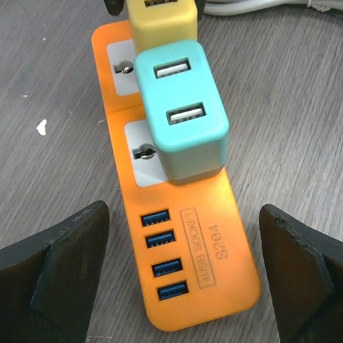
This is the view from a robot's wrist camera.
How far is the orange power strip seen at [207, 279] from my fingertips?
I estimate 3.7 cm.
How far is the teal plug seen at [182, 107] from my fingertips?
I estimate 6.3 cm.
